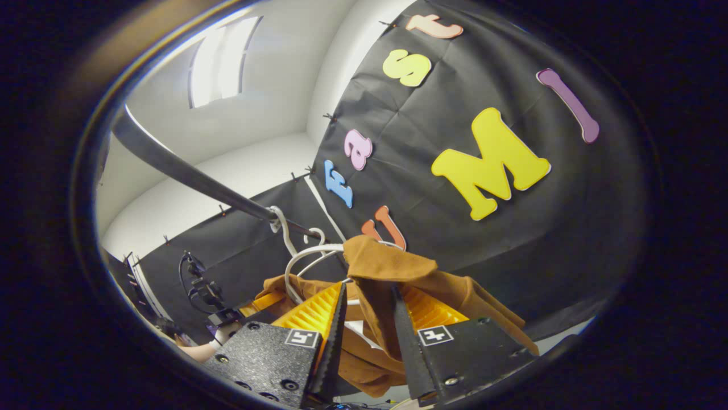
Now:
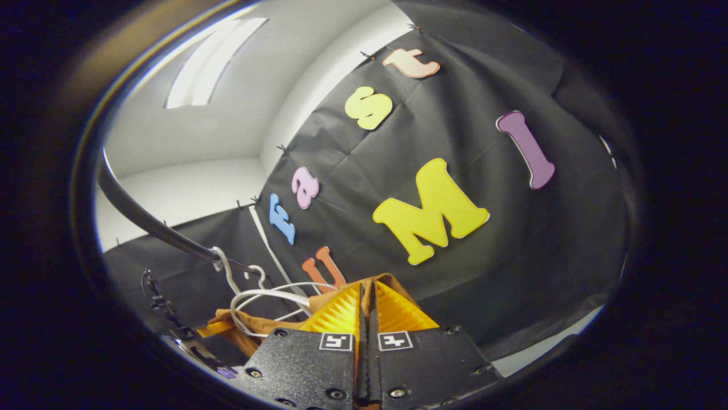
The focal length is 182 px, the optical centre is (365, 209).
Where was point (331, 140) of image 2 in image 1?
[377, 100]
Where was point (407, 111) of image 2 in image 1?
[447, 67]
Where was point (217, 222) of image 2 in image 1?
[275, 195]
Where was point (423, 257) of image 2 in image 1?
[486, 211]
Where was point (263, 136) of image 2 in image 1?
[305, 112]
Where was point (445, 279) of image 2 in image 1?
[506, 236]
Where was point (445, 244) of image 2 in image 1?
[508, 196]
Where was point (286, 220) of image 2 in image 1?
[343, 183]
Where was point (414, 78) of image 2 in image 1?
[443, 38]
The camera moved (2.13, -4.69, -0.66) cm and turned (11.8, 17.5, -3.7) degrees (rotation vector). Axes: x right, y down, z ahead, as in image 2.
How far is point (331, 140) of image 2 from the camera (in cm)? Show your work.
Same point in image 1: (377, 100)
Lens distortion: too large to triangulate
Depth by eye ≈ 84.3 cm
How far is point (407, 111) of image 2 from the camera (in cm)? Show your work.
Same point in image 1: (447, 67)
Lens distortion: too large to triangulate
Depth by eye ≈ 61.5 cm
